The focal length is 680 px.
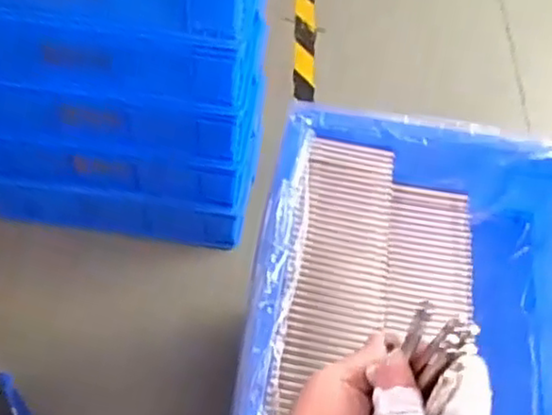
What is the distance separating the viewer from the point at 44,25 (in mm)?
800

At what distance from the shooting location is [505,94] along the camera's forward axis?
1368 mm

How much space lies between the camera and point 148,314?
3.263ft

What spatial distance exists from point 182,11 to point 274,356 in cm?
40.1

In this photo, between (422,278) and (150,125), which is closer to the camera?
(422,278)

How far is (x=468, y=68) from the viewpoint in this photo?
55.67 inches

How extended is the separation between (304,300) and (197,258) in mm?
450

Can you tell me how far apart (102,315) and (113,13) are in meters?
0.43

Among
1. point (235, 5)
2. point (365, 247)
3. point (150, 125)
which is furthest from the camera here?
point (150, 125)

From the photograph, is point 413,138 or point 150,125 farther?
point 150,125

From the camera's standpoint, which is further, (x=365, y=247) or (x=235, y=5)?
(x=235, y=5)

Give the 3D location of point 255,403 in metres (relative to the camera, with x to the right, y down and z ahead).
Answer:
(-0.016, 0.152, 0.514)

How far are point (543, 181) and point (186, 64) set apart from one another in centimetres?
42.3

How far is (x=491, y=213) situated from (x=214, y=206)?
410 mm

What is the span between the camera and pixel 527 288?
28.20 inches

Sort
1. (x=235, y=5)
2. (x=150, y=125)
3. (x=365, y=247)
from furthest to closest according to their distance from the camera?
(x=150, y=125)
(x=235, y=5)
(x=365, y=247)

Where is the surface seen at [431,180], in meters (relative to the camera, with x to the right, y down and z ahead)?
(0.169, -0.028, 0.746)

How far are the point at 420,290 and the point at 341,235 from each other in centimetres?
10.2

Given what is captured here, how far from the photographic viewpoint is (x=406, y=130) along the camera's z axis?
69.9cm

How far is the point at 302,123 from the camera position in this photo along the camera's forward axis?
2.256ft

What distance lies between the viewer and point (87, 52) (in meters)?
0.83

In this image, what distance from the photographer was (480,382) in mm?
357

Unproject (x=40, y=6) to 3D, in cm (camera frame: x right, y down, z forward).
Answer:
(-26.1, -22.0, 77.3)
